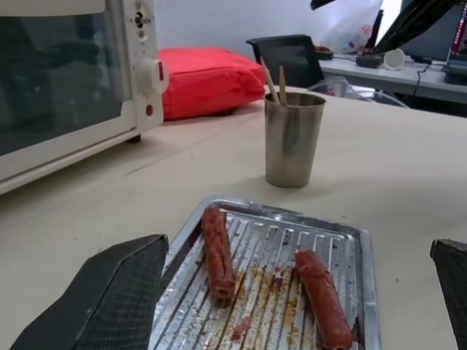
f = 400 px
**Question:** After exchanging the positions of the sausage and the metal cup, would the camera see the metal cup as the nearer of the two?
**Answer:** Yes

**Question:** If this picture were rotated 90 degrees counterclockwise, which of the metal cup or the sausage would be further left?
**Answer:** The metal cup

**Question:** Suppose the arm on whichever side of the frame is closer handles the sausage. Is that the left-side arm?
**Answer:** No

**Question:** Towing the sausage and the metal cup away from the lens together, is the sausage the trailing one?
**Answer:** Yes

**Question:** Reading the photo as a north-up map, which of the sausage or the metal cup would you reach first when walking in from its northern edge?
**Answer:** The metal cup

